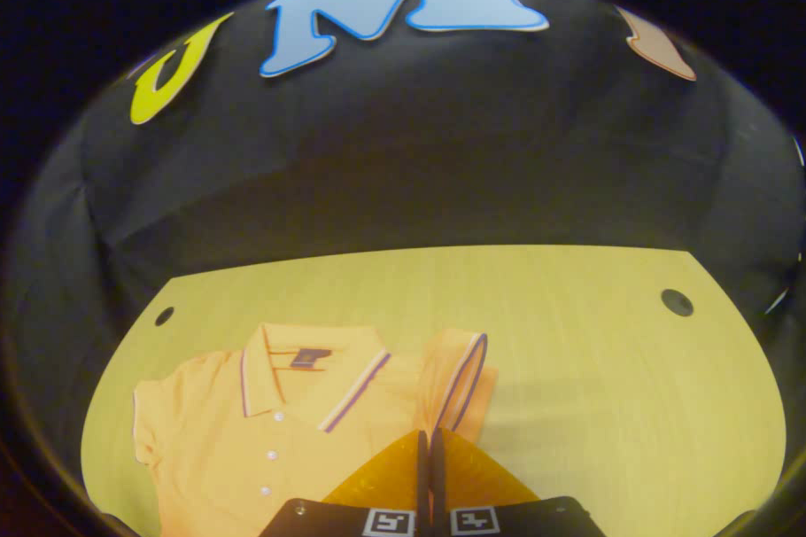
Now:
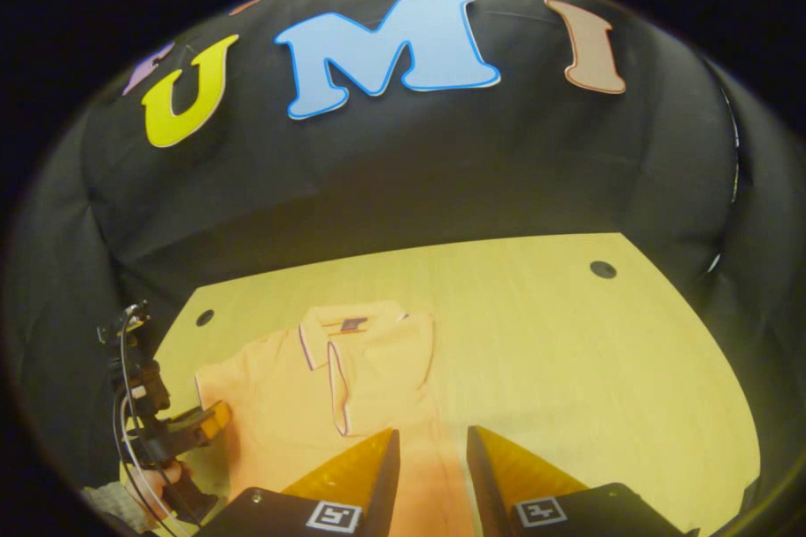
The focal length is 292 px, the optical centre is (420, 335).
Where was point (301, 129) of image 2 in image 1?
[275, 90]
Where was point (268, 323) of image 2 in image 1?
[218, 337]
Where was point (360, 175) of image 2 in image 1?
[347, 143]
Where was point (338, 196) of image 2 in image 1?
[319, 171]
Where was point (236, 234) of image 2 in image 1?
[205, 220]
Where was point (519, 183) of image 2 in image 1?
[573, 169]
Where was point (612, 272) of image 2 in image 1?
[686, 305]
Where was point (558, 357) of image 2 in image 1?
[610, 446]
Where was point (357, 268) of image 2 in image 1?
[341, 270]
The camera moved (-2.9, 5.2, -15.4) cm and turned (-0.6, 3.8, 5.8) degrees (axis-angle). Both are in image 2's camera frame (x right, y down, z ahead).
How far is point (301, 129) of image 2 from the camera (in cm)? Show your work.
In image 1: (275, 90)
Lens distortion: too large to triangulate
Estimated depth ≈ 32.1 cm
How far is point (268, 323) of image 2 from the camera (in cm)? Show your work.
In image 1: (218, 337)
Lens distortion: too large to triangulate
Estimated depth ≈ 46.7 cm
